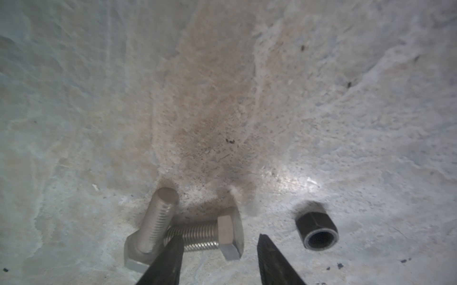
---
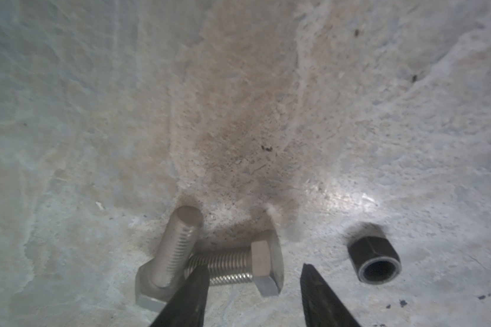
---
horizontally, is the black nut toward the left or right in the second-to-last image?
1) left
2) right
2
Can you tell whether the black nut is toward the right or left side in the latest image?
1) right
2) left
1
